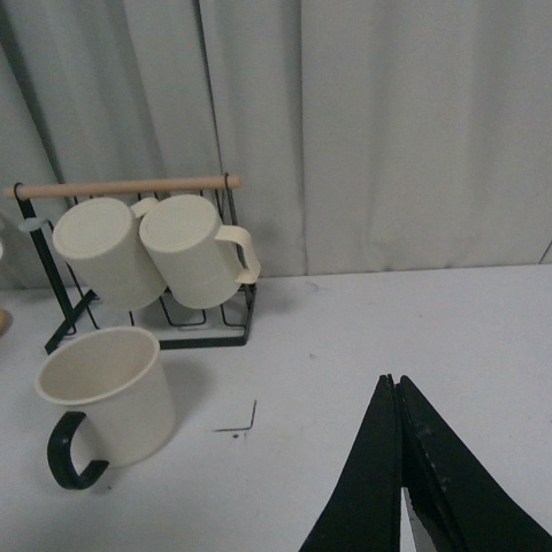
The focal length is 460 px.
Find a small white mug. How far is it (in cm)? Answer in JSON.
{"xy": [97, 235], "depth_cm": 42.4}
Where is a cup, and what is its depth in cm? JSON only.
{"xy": [104, 378], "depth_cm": 41.6}
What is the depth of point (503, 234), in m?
0.628
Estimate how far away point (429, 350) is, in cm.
51.3
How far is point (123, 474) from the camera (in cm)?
38.1
